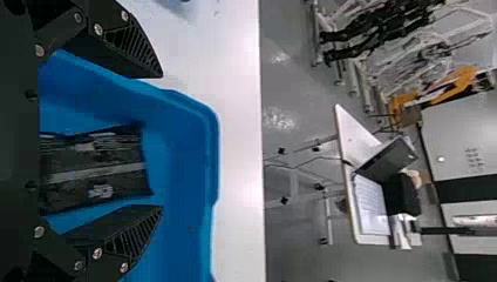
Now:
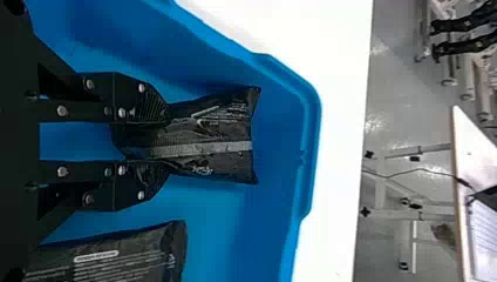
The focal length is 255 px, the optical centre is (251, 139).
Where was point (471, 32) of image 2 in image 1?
[350, 41]
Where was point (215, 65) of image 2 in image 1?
[132, 100]
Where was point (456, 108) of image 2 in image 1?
[337, 105]
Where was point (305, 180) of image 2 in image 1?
[212, 177]
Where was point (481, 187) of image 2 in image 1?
[359, 164]
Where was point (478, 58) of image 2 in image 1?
[357, 61]
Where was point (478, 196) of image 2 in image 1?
[359, 172]
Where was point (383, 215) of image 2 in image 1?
[298, 200]
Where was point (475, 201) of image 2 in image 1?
[356, 175]
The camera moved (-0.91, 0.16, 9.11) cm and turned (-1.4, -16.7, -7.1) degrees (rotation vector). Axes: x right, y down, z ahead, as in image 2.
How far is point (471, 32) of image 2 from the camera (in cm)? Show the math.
In image 1: (350, 41)
Lens distortion: small
Without the rotation = (350, 41) rotated by (1.4, 16.7, 7.1) degrees = (467, 35)
Disparity in x = 467 - 471 = -4 px, too small to triangulate
Estimated depth ≈ 307.0 cm
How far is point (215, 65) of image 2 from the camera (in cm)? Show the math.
In image 1: (132, 100)
Lens distortion: small
Without the rotation = (132, 100) rotated by (1.4, 16.7, 7.1) degrees = (219, 88)
Disparity in y = 88 - 65 = 23 px
Pixels from centre = 88 - 139 = -51 px
Depth = (focal length × move down - pixels from centre × move ahead) / disparity = (255 × 0.16 - (-51) × 9.11) / 23 = (40.8 - (-464.61)) / 23 = 505.41 / 23 = 22.0 cm
